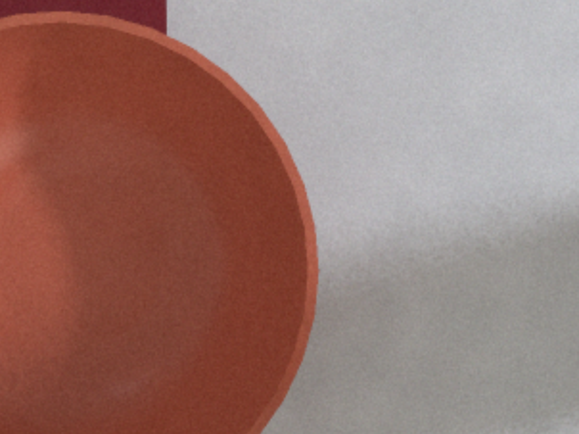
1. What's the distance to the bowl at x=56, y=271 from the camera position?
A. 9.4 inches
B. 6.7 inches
A
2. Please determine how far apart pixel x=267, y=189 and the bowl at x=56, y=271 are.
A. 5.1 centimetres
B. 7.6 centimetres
B
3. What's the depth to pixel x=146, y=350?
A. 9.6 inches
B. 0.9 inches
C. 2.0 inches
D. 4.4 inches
A
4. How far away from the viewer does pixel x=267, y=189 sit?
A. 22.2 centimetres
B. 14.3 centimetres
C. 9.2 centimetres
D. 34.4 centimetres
A
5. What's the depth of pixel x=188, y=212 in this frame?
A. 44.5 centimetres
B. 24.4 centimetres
B
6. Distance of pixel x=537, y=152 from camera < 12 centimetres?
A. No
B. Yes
A
